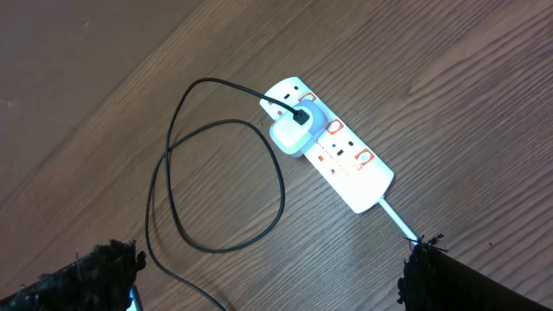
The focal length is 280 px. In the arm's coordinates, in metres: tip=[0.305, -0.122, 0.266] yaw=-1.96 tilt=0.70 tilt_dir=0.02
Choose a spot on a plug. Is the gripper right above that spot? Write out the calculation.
Plug: at (296, 129)
Going straight down, the gripper lands at: (345, 225)
Gap right in the image ≈ -0.047 m
Gap up in the image ≈ 0.114 m
Image right, in the arm's axes = (cos(yaw), sin(yaw)) = (cos(-1.96), sin(-1.96)) = (-0.379, -0.925)
Image up, in the arm's axes = (-sin(yaw), cos(yaw)) = (0.925, -0.379)
Move = gap right × image right + gap up × image up = -0.047 × (-0.379, -0.925) + 0.114 × (0.925, -0.379) = (0.123, 0.000) m
New position = tip + move = (0.305, -0.122) + (0.123, 0.000) = (0.428, -0.122) m
Length of the move = √(0.123² + 0.000²) = 0.123 m
Lined up (within 0.02 m)? 0.123 ≥ 0.02, so no
